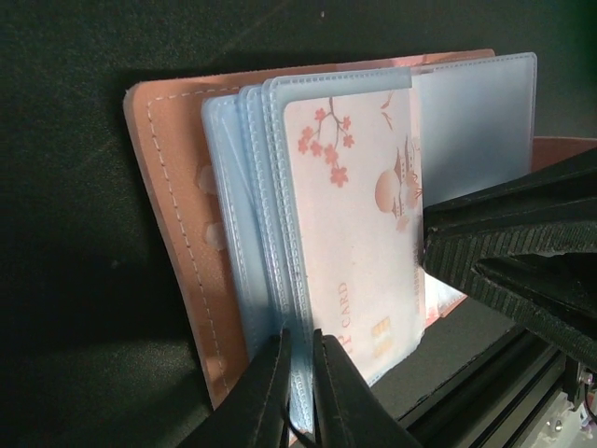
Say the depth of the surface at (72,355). 2.8in
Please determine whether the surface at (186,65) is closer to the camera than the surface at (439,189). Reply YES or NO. YES
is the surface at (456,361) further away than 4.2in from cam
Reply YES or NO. YES
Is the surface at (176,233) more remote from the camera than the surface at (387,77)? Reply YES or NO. NO
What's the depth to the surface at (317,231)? 3.6in
